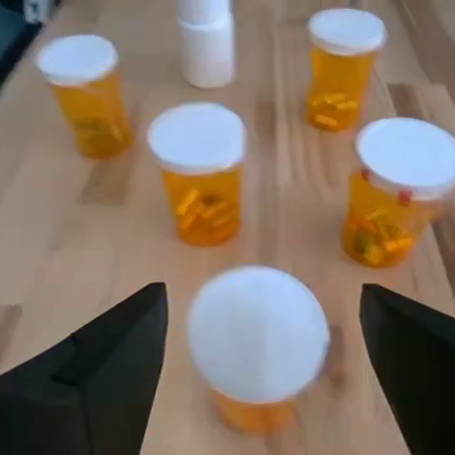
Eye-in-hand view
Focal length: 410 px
Which side of the pill bottle at (x=407, y=177) needs a block so the white cap at (x=258, y=335) can't slide sideways into it, left or right, from the camera's view?
Options: right | left
left
Pushing the pill bottle at (x=407, y=177) away from the white cap at (x=258, y=335): left or right, camera view?
Options: right | left
right
Reading the image line by line, starting at the top like a page of text, which of the pill bottle at (x=407, y=177) or the white cap at (x=258, y=335) comes later?
Options: the white cap | the pill bottle
the white cap
